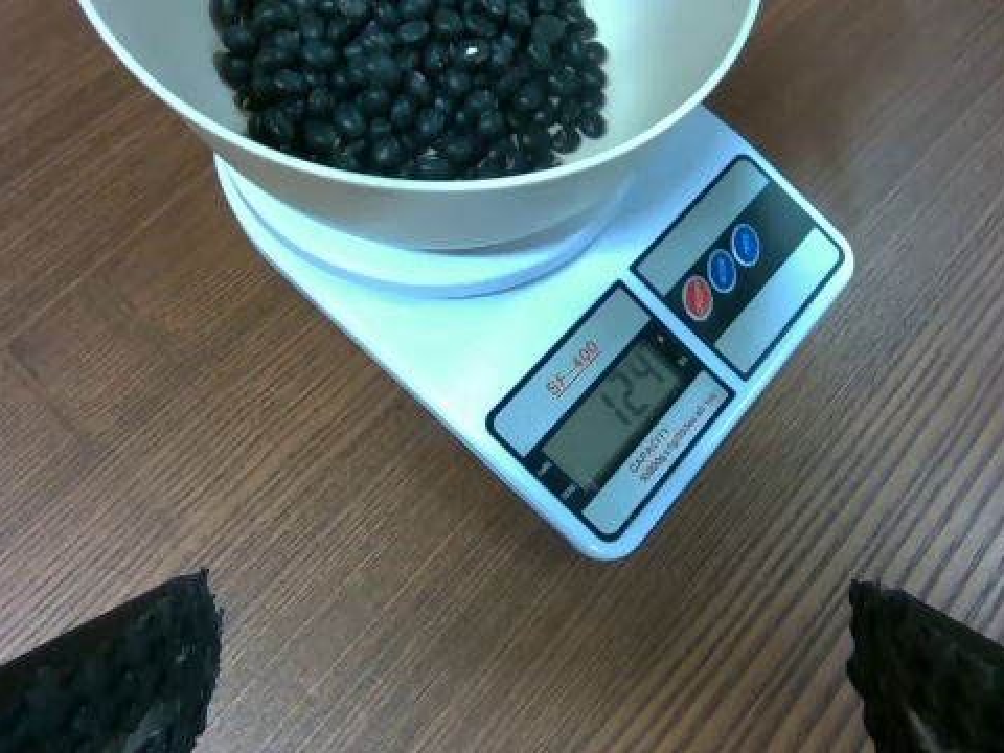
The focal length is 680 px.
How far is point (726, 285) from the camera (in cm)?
23.8
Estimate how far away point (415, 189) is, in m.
0.14
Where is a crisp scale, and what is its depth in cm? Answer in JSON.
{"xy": [592, 346], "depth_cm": 22.3}
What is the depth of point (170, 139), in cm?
24.7
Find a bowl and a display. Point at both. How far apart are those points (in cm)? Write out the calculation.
Bowl: pixel (676, 40), depth ≈ 20.2 cm
Display: pixel (597, 438), depth ≈ 21.7 cm
Difference across the image ≈ 12.2 cm
Depth difference = 21.7 − 20.2 = 1.5 cm
Distance = √(difference across the image² + depth difference²) = √(12.2² + 1.5²) = 12.3 cm
